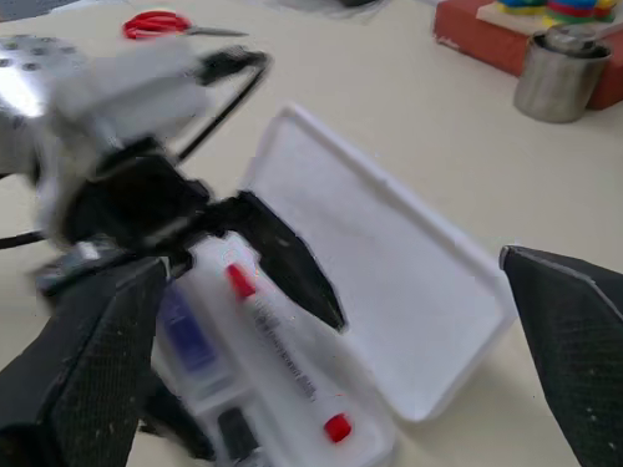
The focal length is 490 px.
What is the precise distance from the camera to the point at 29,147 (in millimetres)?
205

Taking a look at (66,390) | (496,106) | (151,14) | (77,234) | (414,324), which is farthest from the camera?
(151,14)

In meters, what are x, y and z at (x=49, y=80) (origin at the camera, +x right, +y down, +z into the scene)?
(-0.116, -0.068, 0.209)

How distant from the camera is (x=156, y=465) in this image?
23.5 cm

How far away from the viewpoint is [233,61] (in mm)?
198

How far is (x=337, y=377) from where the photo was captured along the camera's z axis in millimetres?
271

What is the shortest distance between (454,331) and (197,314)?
152 mm

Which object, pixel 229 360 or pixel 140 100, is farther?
pixel 229 360

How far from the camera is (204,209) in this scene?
0.682ft

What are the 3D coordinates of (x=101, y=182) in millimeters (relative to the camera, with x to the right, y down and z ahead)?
(-81, -20, 184)

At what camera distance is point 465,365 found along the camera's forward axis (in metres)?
0.228

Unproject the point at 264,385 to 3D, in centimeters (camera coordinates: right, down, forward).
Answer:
(-2.5, 8.2, 26.7)

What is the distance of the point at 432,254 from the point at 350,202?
0.060 metres

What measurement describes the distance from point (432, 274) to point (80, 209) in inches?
6.28

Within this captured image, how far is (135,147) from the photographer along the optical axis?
16.3 cm

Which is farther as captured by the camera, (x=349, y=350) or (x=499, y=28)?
(x=499, y=28)

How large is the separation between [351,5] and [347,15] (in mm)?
39

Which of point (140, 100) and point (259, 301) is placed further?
point (259, 301)

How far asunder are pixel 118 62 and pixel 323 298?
0.404 ft

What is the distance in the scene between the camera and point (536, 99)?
0.509 m

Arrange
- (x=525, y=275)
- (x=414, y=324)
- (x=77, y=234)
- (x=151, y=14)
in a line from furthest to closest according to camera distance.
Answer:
1. (x=151, y=14)
2. (x=414, y=324)
3. (x=77, y=234)
4. (x=525, y=275)

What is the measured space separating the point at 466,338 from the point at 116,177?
0.166 meters

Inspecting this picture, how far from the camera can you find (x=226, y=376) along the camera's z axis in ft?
0.886
